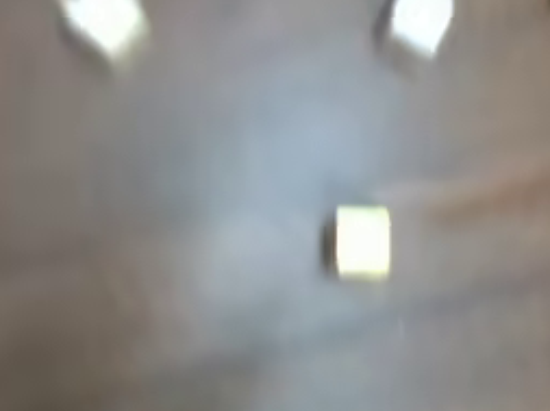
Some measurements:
Where should a robot be, left or right of the plain yellow cube located at (361, 222), to pull it away from the side edge of the picture it's nearest?
Answer:
Left
Does moving the plain yellow cube located at (361, 222) to the image centre require increasing its x-coordinate?
Answer:
No
Scanning the photo bottom row first and moving up, which gets encountered earlier, the bee cube located at (101, 5) or the plain yellow cube located at (361, 222)?
Answer:
The plain yellow cube
